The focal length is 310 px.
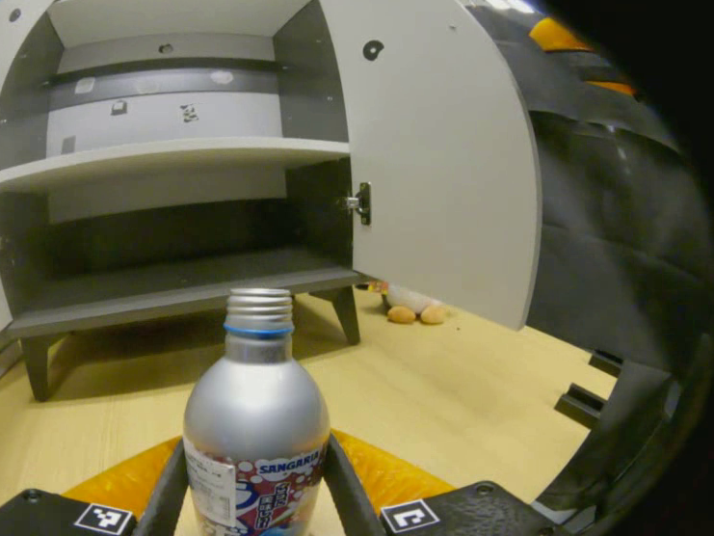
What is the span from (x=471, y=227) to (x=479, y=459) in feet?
0.792

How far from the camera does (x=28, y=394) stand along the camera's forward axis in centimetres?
18.6

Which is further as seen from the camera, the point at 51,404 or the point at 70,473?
the point at 51,404

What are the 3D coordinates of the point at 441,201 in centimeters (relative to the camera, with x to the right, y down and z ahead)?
(8.5, -7.3, 28.6)

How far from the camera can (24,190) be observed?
0.666ft

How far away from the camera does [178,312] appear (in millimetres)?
265

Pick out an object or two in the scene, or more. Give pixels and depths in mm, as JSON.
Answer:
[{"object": "bottle", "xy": [256, 432], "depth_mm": 81}, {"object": "grey cabinet", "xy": [170, 152], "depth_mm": 259}, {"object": "pale wood floor", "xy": [463, 403], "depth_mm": 319}]

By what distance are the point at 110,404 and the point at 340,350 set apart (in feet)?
1.042

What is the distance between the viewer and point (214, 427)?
0.261 feet

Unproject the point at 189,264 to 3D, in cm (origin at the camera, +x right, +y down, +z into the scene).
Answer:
(-24.6, -1.0, 40.8)

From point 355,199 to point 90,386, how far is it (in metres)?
0.436

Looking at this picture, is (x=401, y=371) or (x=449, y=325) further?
(x=449, y=325)

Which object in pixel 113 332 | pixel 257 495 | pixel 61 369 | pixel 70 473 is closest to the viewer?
pixel 257 495

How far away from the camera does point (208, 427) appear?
3.14 inches

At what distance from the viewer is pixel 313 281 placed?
355 mm

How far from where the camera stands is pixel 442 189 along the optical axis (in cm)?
28.2

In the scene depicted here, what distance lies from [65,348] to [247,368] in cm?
48.3

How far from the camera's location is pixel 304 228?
1.720ft
